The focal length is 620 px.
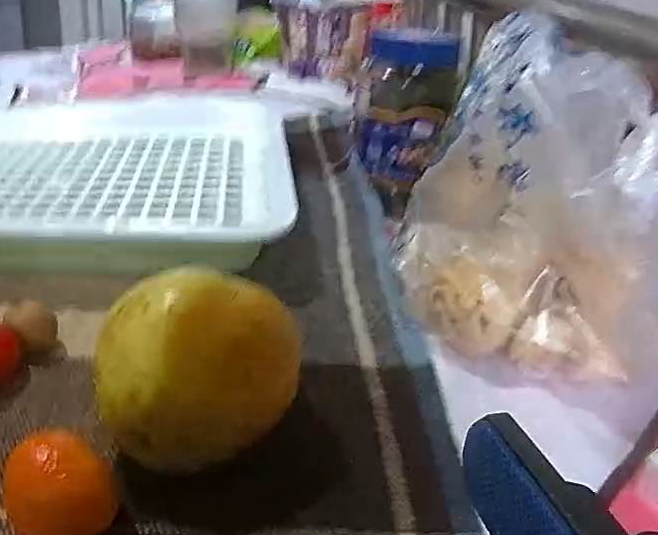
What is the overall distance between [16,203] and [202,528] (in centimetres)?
27.5

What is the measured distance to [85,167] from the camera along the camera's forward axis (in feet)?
1.39

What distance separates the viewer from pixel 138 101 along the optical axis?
0.50 m

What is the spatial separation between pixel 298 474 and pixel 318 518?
0.069ft

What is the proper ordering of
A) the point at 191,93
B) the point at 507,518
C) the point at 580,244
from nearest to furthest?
the point at 507,518
the point at 580,244
the point at 191,93

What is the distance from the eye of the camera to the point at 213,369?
184mm

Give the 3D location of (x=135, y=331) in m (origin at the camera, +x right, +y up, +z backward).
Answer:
(-0.060, -0.021, -0.186)

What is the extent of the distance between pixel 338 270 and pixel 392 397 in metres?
0.10

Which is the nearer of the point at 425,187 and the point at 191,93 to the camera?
the point at 425,187

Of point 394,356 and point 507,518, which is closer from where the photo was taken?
point 507,518

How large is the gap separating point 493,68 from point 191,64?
573 mm

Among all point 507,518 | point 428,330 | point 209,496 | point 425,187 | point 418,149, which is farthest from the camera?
point 418,149

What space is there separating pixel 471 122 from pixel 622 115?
0.07m

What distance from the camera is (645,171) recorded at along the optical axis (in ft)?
0.78

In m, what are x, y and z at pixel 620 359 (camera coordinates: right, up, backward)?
(0.133, -0.041, -0.252)

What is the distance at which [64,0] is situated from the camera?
2589mm

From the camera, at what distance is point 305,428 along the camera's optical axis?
0.763 feet

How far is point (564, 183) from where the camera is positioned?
239 millimetres

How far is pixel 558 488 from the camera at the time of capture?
0.09 m

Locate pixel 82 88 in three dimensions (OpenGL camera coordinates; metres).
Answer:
(-0.297, 0.221, -0.684)

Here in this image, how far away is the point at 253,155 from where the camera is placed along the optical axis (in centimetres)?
45.7

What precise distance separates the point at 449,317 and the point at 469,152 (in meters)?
0.08

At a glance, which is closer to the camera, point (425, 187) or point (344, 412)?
point (344, 412)
